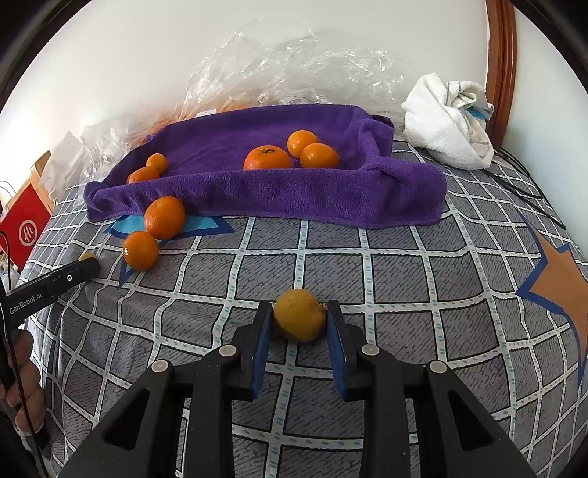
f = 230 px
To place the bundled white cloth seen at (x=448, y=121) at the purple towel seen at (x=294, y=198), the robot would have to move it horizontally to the left in the image.
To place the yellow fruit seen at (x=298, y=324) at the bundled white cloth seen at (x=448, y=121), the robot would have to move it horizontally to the right in the image.
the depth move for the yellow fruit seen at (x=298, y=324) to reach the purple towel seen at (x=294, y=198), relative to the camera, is farther
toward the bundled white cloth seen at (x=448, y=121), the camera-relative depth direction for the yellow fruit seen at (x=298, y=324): farther
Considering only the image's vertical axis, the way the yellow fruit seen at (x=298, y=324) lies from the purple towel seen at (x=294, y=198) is down.
